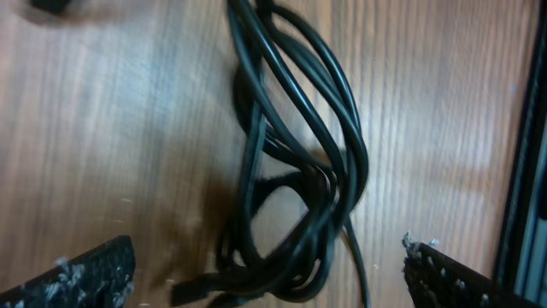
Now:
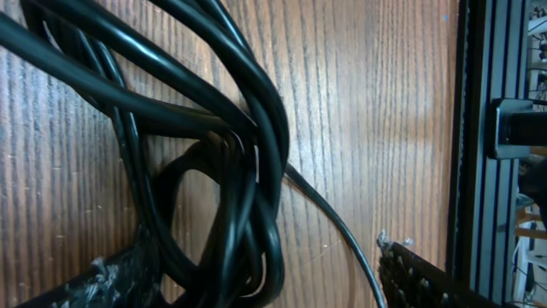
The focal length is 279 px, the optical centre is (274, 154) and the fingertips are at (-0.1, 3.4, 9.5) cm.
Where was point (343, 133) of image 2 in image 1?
[404, 176]
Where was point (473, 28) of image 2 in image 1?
[538, 101]
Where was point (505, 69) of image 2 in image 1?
out of view
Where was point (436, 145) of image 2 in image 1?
[488, 199]
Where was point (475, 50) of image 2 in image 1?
[538, 120]
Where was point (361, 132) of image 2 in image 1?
[419, 177]
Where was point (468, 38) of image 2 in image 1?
[533, 108]
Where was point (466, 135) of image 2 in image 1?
[520, 195]
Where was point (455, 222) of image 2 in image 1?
[500, 273]
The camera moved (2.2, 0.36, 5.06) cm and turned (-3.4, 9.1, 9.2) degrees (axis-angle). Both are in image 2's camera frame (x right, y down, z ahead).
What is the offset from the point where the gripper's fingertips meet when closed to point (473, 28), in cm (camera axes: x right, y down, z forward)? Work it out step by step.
In image 1: (538, 101)
Lens distortion: small
With the camera's turn undone = (538, 101) rotated by (3.4, -9.1, -9.2) degrees = (457, 57)
Shift in y = 57 - 28 = 29 px
Pixels from centre = 57 - 154 = -97 px
Depth = (focal length * move down - pixels from centre * move ahead) / shift = (279 * 0.36 - (-97) * 5.06) / 29 = (100.44 - (-490.82)) / 29 = 591.26 / 29 = 20.4 cm
Right of the camera ≈ 14.7 cm
Down from the camera ≈ -9.3 cm
From the fingertips = (right, down, depth) - fingertips = (14.7, -9.3, 20.4) - (-0.1, 3.4, 9.5) = (14.8, -12.7, 10.9) cm
If I closed now, would that point be between the fingertips? no
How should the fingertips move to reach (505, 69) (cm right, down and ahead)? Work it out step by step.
In image 1: out of view, so can't triangulate
Depth ≈ 21.6 cm
Right of the camera ≈ 18.2 cm
Down from the camera ≈ -6.7 cm
From the fingertips = (right, down, depth) - fingertips = (18.2, -6.7, 21.6) - (-0.1, 3.4, 9.5) = (18.3, -10.1, 12.1) cm
If I closed now, would that point be between the fingertips? no
